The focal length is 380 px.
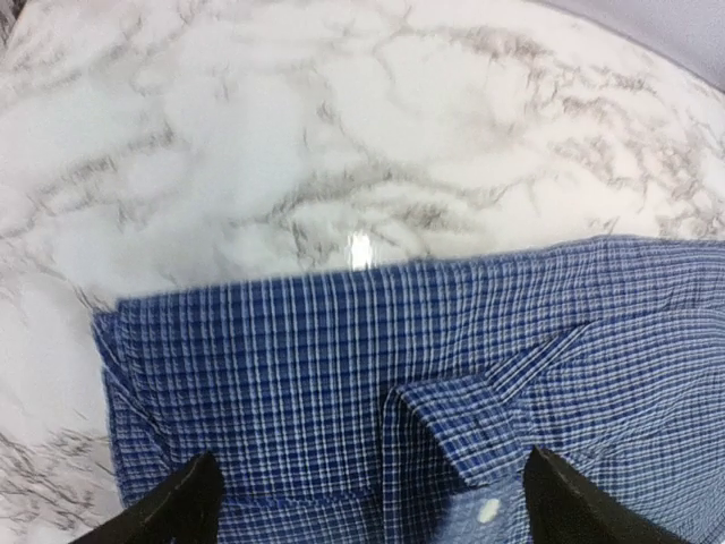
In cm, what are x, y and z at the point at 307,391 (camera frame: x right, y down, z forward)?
(-2.7, 4.8, 15.9)

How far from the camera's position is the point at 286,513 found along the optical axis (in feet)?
0.498

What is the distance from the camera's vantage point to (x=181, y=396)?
5.75 inches

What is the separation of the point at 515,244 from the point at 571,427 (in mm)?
108

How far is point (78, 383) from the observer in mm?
150

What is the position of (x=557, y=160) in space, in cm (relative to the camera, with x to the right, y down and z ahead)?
(12.6, -8.0, 22.7)

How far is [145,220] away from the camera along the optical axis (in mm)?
169

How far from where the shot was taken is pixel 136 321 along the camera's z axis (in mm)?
144

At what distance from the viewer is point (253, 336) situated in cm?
15.5

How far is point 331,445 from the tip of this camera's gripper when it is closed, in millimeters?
72

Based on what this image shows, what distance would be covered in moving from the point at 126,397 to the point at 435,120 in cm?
22.1

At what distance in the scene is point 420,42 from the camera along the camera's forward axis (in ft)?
0.722

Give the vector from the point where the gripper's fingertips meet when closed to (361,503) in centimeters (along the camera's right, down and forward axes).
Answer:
(-0.5, 5.3, 6.7)

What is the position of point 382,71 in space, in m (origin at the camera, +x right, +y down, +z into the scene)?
(0.008, -0.126, 0.210)

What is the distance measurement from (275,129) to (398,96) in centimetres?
7.5

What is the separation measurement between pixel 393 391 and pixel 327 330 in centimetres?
4.0

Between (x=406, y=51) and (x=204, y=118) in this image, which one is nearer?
(x=204, y=118)

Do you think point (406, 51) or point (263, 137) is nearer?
point (263, 137)

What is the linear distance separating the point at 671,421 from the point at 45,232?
399 millimetres

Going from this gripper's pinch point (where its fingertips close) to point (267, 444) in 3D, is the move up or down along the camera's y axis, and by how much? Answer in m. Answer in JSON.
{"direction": "down", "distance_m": 0.019}

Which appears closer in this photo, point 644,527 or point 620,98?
point 644,527

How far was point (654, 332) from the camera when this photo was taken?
19.5cm

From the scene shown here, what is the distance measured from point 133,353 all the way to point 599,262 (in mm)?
251

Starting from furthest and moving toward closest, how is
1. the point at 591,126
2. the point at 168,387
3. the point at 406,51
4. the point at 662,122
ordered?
the point at 662,122, the point at 591,126, the point at 406,51, the point at 168,387

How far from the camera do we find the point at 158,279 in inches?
6.57

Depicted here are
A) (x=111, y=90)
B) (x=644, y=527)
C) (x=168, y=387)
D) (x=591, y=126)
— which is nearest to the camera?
(x=644, y=527)

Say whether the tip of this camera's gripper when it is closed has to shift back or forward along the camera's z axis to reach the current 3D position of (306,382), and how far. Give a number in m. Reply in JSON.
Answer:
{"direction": "forward", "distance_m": 0.066}
